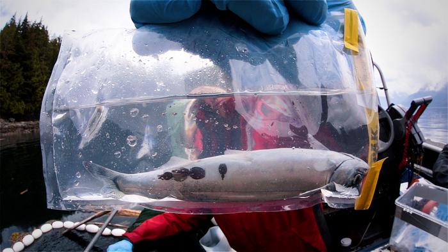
**Question:** How far is the yellow label at pixel <368, 186> from where the picture was taken?
**Answer:** around 6.3 in

**Question:** dist point <86, 38> to the clear plastic bag at pixel <209, 117>?
**Answer:** around 2.9 in

**Question:** depth of point <299, 29>
**Answer:** around 6.3 in

**Question:** Give the depth of the clear plastic bag relative to the camera.
**Answer:** around 6.0 in

**Question:** What depth would a depth sensor at the camera report for point <225, 71>?
**Answer:** around 6.1 in

**Question:** Tell me how far into the scene point <168, 63> sits, measured from the camera.
**Answer:** around 6.1 in

**Question:** Depth estimate for point <86, 38>, please.
**Answer:** around 6.4 in

